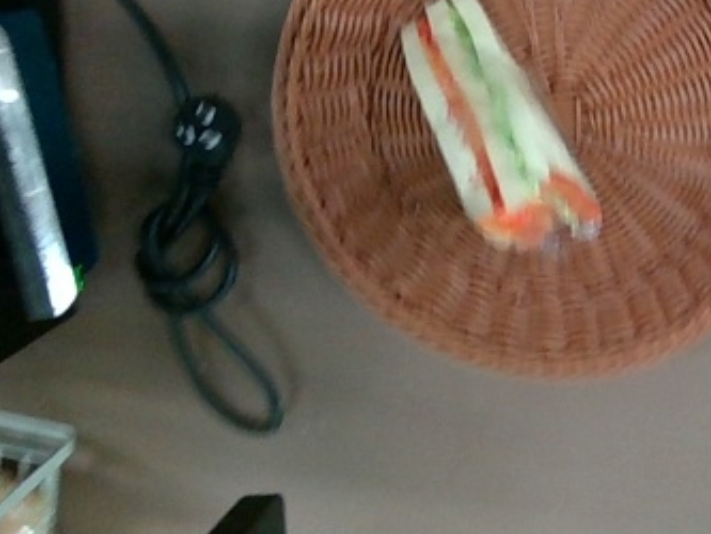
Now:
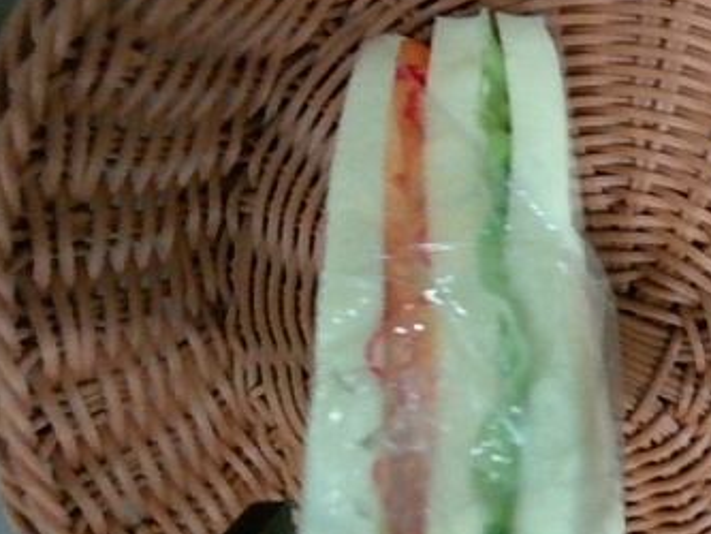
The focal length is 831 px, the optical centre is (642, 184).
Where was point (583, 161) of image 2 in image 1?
[509, 50]
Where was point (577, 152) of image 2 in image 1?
[505, 47]
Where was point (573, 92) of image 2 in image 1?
[493, 24]
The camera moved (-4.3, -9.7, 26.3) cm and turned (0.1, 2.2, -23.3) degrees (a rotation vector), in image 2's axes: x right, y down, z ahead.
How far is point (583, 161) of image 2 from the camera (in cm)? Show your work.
Same point in image 1: (509, 50)
Lens distortion: small
Without the rotation = (509, 50) rotated by (-0.1, -2.2, 23.3) degrees = (541, 2)
Shift in y = 2 - 161 = -159 px
Pixels from centre = 2 - 184 = -182 px
Depth = (focal length * move down - pixels from centre * move ahead) / shift = (831 * (-9.7) - (-182) * 26.3) / (-159) = (-8060.7 - (-4786.6)) / (-159) = -3274.1 / (-159) = 20.6 cm
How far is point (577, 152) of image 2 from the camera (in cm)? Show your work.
Same point in image 1: (505, 47)
Lens distortion: small
Without the rotation = (505, 47) rotated by (-0.1, -2.2, 23.3) degrees = (539, -2)
Shift in y = -2 - 152 = -154 px
Pixels from centre = -2 - 184 = -186 px
Depth = (focal length * move down - pixels from centre * move ahead) / shift = (831 * (-9.7) - (-186) * 26.3) / (-154) = (-8060.7 - (-4891.8)) / (-154) = -3168.9 / (-154) = 20.6 cm
